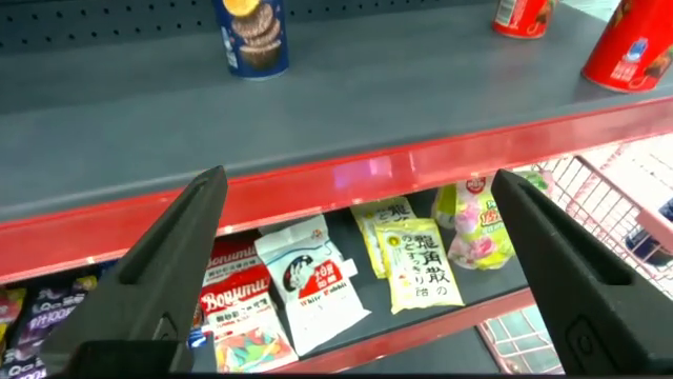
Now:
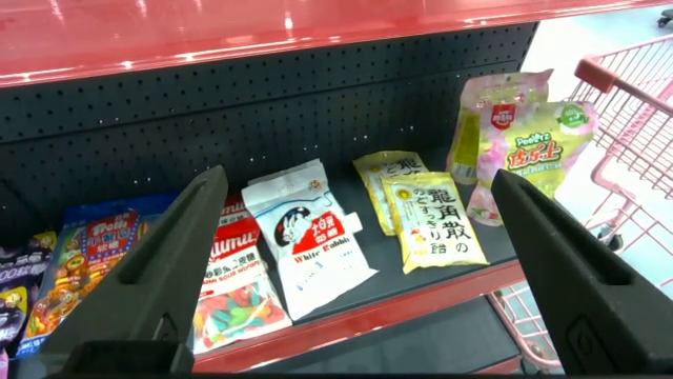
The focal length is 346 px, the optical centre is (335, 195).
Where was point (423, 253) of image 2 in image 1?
[408, 296]
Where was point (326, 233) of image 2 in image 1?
[326, 279]
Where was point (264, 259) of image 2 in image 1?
[274, 302]
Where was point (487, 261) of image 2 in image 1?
[463, 303]
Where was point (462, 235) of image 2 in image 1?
[442, 279]
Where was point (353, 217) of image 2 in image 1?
[350, 263]
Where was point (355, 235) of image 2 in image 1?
[351, 279]
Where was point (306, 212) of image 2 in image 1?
[309, 259]
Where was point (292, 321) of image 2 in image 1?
[299, 356]
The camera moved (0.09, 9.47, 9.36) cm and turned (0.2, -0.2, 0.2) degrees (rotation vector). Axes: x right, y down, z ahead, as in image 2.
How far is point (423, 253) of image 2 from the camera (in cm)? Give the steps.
Same point in image 1: (408, 296)
Lens distortion: small
With the camera's turn undone = (408, 296) rotated by (-0.2, 0.2, -0.2) degrees = (410, 297)
Disparity in y = 297 - 253 = 44 px
Pixels from centre = 297 - 195 = 102 px
Depth = (focal length × move down - pixels from centre × move ahead) / disparity = (346 × 9.47 - 102 × 9.36) / 44 = (3276.62 - 954.72) / 44 = 2321.9 / 44 = 52.8 cm
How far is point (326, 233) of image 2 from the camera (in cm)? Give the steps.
Same point in image 1: (326, 279)
Lens distortion: small
With the camera's turn undone = (326, 279) rotated by (-0.2, 0.2, -0.2) degrees = (327, 280)
Disparity in y = 280 - 233 = 47 px
Pixels from centre = 280 - 195 = 85 px
Depth = (focal length × move down - pixels from centre × move ahead) / disparity = (346 × 9.47 - 85 × 9.36) / 47 = (3276.62 - 795.6) / 47 = 2481.02 / 47 = 52.8 cm
